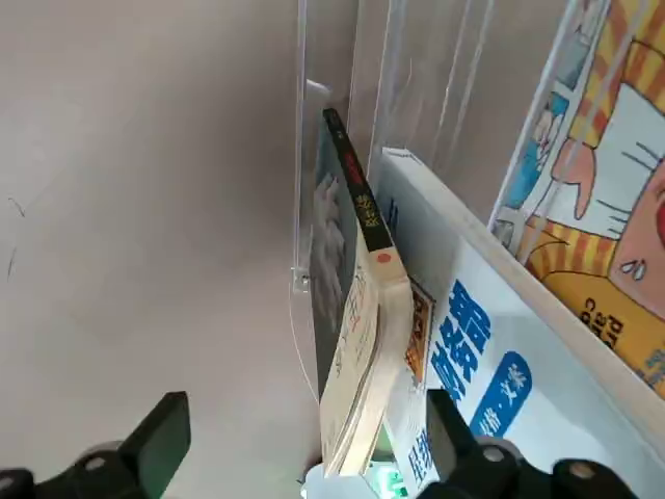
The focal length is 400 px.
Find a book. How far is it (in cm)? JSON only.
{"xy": [361, 290], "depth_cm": 19.0}
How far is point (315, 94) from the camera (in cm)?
30.9
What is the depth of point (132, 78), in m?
0.303
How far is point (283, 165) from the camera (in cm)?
34.6
